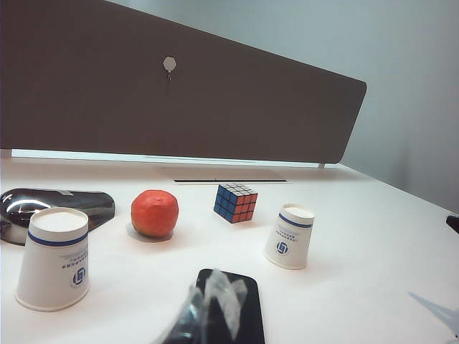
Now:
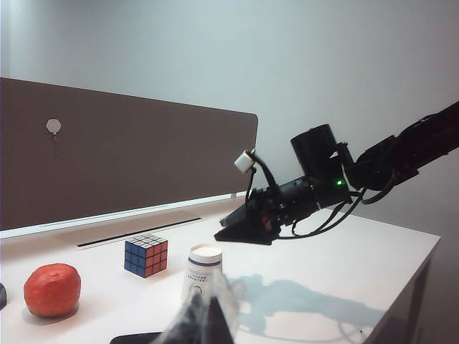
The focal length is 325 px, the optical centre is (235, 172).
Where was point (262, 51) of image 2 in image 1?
[386, 12]
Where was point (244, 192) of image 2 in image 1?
[333, 164]
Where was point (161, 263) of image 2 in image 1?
[248, 213]
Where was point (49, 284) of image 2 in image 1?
[153, 206]
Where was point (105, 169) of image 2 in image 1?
[207, 115]
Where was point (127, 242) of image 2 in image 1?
[220, 186]
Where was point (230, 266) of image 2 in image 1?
[318, 233]
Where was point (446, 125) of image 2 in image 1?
moved
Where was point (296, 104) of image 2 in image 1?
[415, 77]
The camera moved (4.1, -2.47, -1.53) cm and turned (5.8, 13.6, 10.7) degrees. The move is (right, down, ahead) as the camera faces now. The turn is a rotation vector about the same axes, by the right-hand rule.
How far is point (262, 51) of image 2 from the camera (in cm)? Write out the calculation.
In image 1: (386, 12)
Lens distortion: small
With the camera's turn undone = (386, 12) rotated by (-5.8, -13.6, -10.7) degrees = (271, 44)
Parallax in x = 271 − 262 = 9 px, too small to triangulate
Estimated depth ≈ 154.2 cm
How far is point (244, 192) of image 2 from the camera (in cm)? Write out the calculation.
In image 1: (333, 164)
Lens distortion: small
With the camera's turn undone = (333, 164) rotated by (-5.8, -13.6, -10.7) degrees = (253, 186)
Parallax in x = 253 − 244 = 9 px, too small to triangulate
Estimated depth ≈ 140.8 cm
